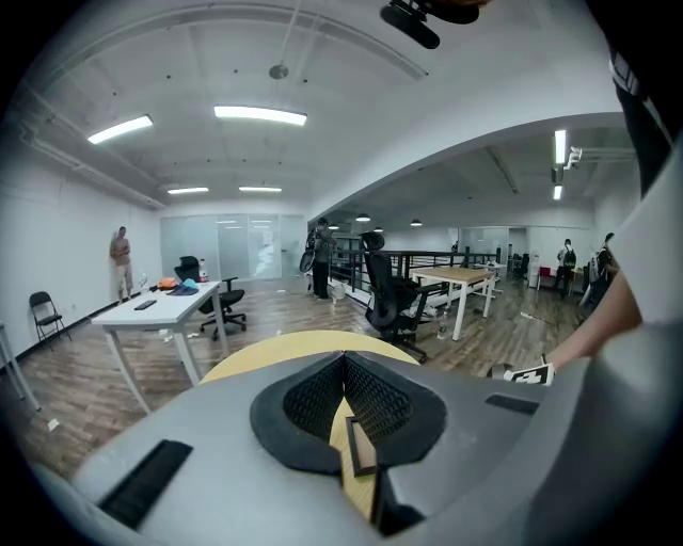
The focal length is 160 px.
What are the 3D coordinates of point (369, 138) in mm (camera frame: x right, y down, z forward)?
(472, -2414, 2369)

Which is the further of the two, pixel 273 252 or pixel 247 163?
pixel 273 252

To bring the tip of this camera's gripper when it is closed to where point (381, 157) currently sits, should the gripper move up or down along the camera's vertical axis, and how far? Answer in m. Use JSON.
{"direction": "up", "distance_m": 1.886}

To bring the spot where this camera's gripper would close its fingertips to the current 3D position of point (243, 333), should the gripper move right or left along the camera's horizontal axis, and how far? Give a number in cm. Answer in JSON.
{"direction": "left", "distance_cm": 130.2}

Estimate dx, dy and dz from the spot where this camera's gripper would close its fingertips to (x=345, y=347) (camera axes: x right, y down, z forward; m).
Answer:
(-0.002, 0.201, 0.411)

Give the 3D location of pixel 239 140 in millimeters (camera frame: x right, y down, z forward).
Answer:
(-2440, -3128, 2757)

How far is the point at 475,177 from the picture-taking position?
12.522 feet

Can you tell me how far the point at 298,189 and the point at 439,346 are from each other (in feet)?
20.84

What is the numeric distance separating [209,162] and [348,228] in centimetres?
547.0

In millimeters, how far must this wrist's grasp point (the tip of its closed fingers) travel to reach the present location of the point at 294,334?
557

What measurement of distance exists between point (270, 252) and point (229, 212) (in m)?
2.00

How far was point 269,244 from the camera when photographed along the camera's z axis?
5.43 meters

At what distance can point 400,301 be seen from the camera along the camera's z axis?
4.206ft

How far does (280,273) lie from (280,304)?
3011mm

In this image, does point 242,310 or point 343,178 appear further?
point 343,178

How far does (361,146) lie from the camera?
2.62m

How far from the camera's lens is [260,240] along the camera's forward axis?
5.28 m

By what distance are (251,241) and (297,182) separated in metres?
2.76

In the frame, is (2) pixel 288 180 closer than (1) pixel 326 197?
No

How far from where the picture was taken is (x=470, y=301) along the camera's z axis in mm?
2846

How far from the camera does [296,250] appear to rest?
232.48 inches

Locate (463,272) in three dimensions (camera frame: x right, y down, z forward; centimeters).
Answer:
(169.7, -0.4, 196.9)

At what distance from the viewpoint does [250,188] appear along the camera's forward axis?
395.4cm

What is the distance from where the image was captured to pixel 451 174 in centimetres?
398.5

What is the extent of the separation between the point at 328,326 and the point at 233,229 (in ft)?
16.34

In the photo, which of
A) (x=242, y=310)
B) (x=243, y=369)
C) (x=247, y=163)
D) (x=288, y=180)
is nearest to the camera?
(x=243, y=369)

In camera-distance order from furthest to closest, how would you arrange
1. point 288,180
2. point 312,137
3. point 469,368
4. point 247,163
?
point 288,180 → point 247,163 → point 312,137 → point 469,368
